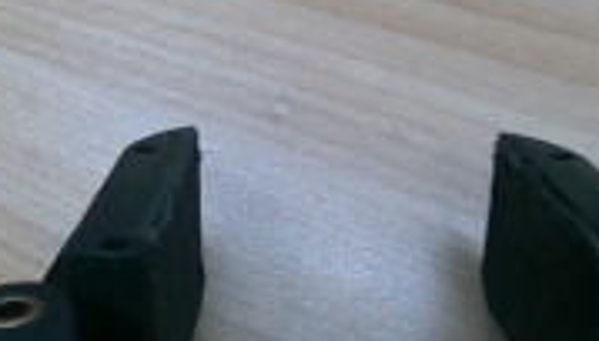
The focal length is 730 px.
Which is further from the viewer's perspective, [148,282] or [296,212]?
[296,212]

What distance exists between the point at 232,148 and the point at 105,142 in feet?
0.069

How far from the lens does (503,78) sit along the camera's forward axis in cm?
12.8

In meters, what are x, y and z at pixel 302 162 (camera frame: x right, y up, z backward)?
(0.001, 0.001, -0.118)

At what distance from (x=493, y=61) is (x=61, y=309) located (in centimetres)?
9.1

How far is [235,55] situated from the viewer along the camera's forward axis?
0.423 feet

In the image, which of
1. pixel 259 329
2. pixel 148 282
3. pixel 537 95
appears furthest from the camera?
pixel 537 95

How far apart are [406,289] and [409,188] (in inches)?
0.67

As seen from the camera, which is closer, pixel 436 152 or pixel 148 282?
pixel 148 282

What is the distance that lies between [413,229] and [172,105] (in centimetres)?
4.5

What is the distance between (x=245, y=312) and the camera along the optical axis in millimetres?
106

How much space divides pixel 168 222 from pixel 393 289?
1.75 inches

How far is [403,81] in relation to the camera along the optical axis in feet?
0.417

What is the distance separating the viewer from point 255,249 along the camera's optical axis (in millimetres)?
111

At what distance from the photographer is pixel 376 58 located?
0.129 meters

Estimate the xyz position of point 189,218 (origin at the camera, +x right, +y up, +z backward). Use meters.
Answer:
(-0.013, -0.006, -0.085)

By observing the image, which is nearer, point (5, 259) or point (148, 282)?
point (148, 282)

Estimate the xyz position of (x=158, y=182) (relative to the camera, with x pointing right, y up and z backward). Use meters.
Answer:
(-0.016, -0.001, -0.081)

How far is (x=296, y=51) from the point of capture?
130 millimetres

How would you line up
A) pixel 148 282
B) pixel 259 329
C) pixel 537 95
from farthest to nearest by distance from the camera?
pixel 537 95
pixel 259 329
pixel 148 282

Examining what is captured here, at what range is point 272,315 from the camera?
10.5cm

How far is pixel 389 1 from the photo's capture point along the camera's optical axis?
0.136 metres

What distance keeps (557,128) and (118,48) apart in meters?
0.077
